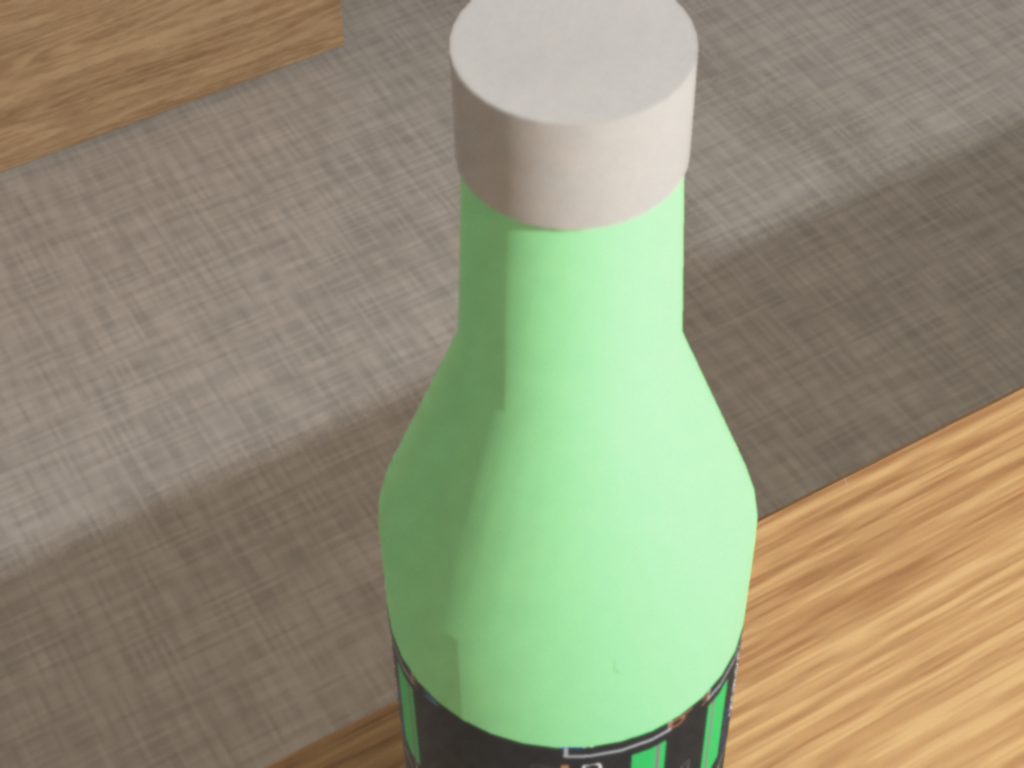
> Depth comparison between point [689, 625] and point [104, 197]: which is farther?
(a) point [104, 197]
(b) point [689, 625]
(a) point [104, 197]
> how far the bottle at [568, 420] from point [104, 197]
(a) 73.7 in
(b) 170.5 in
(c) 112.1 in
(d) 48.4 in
(d) 48.4 in
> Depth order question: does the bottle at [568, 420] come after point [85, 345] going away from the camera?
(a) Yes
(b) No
(b) No
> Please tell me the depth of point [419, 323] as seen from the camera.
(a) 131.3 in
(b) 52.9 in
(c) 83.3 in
(b) 52.9 in
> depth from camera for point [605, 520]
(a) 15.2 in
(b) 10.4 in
(b) 10.4 in
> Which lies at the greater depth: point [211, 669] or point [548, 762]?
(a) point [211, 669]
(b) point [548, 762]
(a) point [211, 669]
